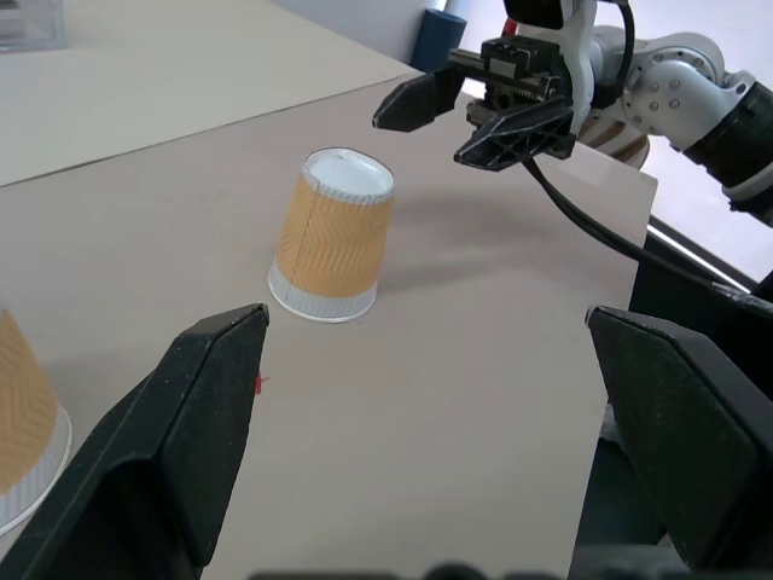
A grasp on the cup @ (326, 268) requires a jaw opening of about 0.058 m.
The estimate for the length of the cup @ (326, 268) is 0.101 m.
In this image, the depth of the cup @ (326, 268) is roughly 0.270 m.
